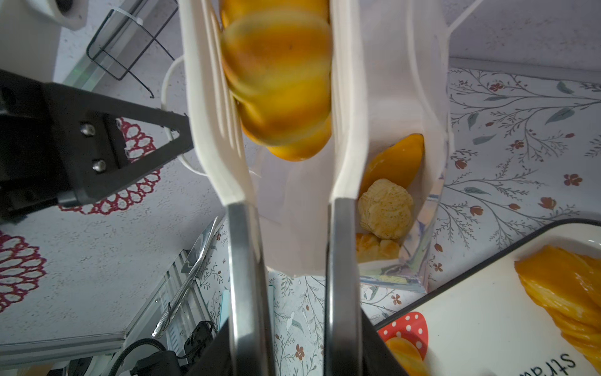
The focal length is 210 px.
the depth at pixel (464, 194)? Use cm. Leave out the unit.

32.5

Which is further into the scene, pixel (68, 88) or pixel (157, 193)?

pixel (157, 193)

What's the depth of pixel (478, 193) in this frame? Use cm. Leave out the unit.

31.6

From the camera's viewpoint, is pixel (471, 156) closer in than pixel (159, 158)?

no

